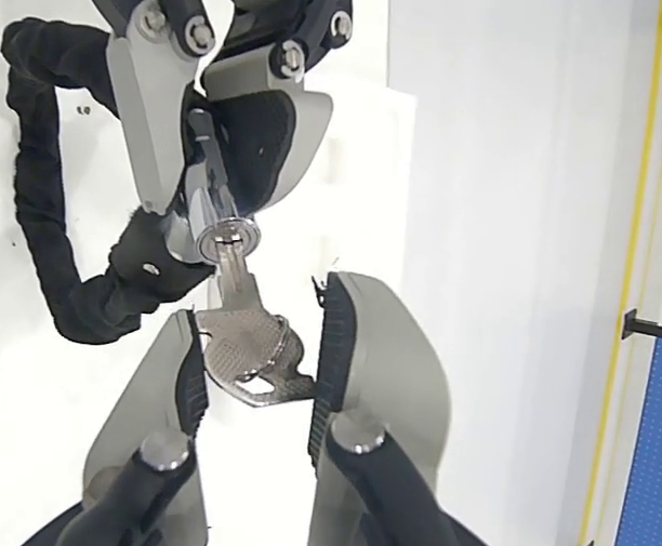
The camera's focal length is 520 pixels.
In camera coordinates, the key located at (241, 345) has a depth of 0.13 m.
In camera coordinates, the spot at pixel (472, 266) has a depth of 1.76 m.
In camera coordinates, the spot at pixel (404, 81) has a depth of 1.41 m.
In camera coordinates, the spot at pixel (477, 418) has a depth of 1.93 m.
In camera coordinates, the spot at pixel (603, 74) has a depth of 2.14 m.
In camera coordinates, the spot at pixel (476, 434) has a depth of 1.95 m.
